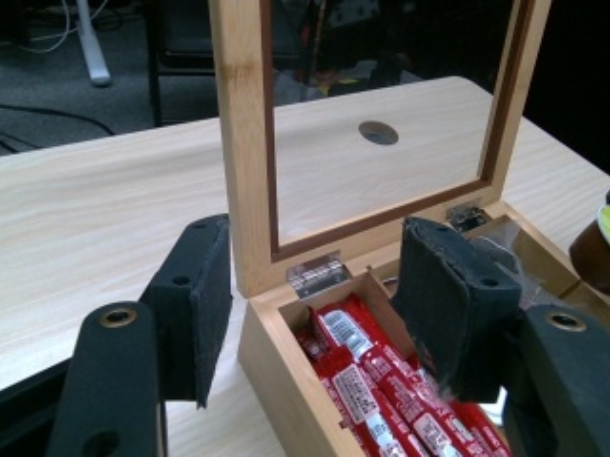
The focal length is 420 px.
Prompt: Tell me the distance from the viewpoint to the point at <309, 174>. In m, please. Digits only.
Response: 0.231

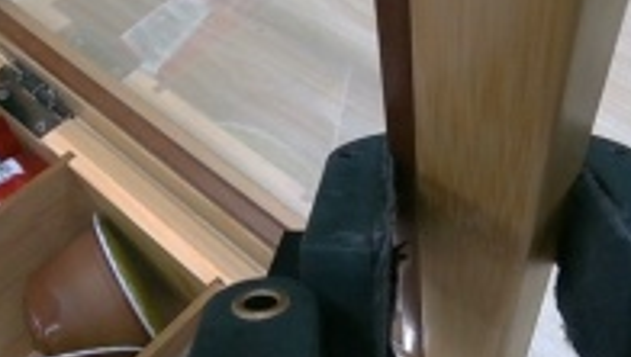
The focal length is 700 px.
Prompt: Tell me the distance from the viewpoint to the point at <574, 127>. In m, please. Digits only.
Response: 0.073

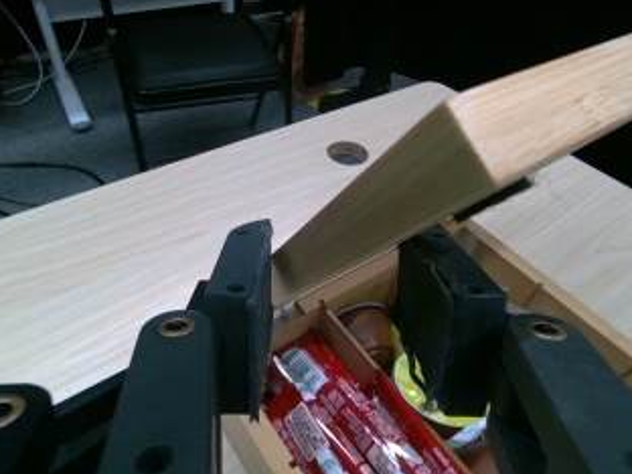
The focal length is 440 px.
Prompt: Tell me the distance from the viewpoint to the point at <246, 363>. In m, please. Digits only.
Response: 0.077

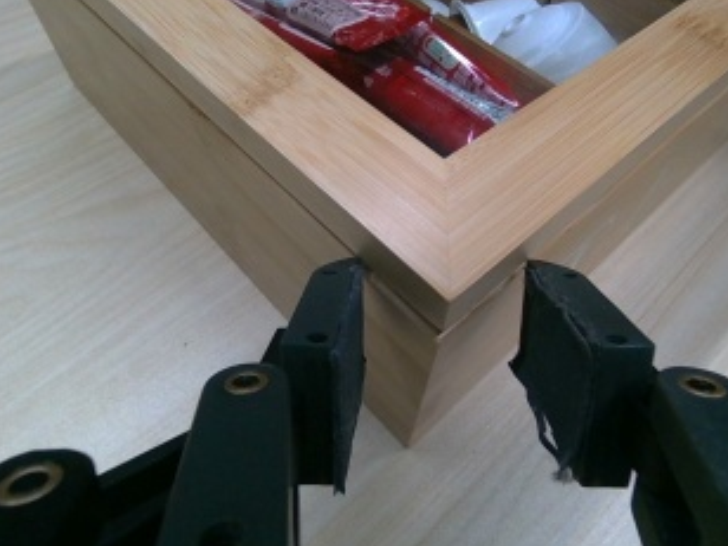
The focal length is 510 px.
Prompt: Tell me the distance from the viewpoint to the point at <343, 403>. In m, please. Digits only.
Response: 0.076

